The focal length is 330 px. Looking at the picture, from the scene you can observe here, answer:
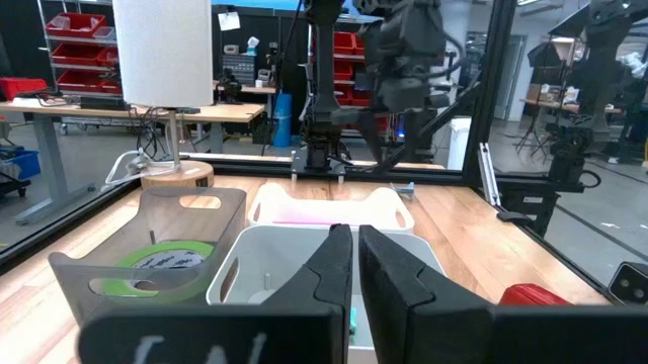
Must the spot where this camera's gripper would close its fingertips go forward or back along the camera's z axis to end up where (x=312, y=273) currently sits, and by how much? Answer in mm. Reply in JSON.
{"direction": "back", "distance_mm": 38}

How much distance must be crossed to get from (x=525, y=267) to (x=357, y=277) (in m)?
0.25

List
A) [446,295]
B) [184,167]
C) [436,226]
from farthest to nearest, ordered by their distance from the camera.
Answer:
[184,167] → [436,226] → [446,295]

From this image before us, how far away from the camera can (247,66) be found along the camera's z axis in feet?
15.18

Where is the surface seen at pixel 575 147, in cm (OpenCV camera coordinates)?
(57.7, -8.9, 75.2)

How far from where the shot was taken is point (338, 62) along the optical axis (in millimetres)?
4463

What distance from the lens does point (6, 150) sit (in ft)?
9.62

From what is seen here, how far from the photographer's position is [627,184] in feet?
12.10

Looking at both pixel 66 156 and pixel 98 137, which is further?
pixel 98 137

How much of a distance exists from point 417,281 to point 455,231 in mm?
527

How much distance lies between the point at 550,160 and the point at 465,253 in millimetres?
529

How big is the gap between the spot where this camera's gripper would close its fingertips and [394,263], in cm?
3.4

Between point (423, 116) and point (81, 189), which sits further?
point (81, 189)

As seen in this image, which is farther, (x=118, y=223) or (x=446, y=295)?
(x=118, y=223)

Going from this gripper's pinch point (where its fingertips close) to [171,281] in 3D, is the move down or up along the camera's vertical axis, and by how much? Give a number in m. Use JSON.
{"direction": "down", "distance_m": 0.063}

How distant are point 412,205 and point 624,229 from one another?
2939 mm

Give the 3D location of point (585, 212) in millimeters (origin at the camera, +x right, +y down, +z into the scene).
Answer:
(2278, 240, 2852)

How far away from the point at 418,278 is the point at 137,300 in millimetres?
289

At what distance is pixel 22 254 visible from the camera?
1.344 feet

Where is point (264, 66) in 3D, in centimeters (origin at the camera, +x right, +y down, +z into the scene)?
(-88.7, -170.8, 467.7)

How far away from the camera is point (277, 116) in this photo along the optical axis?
3.61 m

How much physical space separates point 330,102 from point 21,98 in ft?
8.03

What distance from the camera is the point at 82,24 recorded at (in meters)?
4.29

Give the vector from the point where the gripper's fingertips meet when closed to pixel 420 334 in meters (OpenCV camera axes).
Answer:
(0.006, 0.006, -0.055)

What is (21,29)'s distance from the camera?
418.0 cm

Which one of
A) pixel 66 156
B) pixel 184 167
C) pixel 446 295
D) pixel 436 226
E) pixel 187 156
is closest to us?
pixel 446 295

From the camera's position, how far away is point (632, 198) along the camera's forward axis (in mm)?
3257
